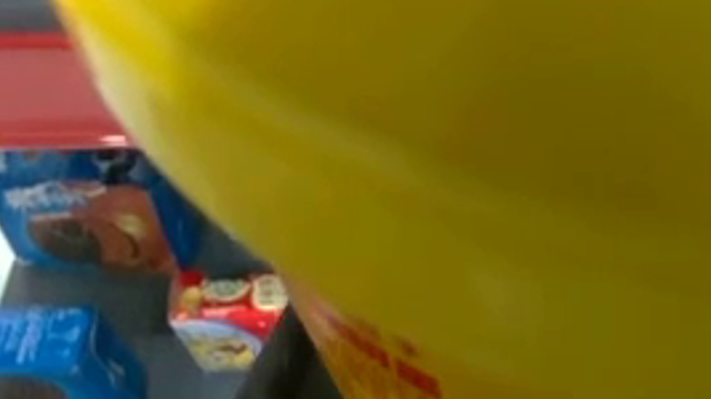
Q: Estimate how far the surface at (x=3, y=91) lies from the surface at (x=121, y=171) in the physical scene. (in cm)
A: 35.9 cm
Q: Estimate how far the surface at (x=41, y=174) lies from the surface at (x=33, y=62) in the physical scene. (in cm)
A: 38.5 cm
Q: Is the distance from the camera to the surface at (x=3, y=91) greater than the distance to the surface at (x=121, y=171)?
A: no
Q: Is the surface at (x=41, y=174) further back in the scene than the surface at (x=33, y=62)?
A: yes
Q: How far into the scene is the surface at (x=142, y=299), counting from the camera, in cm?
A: 69.9 cm
